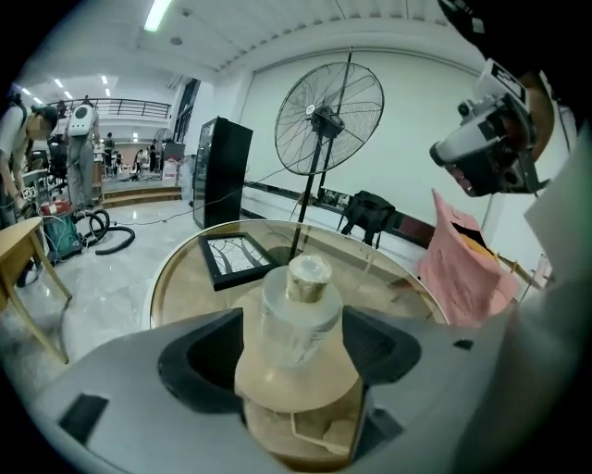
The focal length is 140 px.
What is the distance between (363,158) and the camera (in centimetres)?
126.6

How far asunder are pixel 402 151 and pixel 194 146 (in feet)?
13.585

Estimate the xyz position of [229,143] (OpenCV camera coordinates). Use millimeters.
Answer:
(-590, -865, 1056)

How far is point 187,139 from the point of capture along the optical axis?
287.1 centimetres

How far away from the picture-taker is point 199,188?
1176 millimetres

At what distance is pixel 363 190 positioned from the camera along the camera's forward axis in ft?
4.437

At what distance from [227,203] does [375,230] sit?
144.5 centimetres

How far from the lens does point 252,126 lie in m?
1.855

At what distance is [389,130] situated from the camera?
1038mm

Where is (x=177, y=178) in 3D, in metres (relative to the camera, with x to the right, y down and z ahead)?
(-2.484, -1.266, 2.293)

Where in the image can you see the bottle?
(297, 311)

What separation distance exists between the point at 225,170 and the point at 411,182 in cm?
178.7

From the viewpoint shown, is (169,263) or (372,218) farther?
(372,218)

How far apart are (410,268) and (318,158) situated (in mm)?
1219

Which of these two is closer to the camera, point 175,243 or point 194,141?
point 175,243

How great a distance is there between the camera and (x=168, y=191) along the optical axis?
211.3cm

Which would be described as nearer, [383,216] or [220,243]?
[220,243]

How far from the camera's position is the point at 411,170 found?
41.10 inches
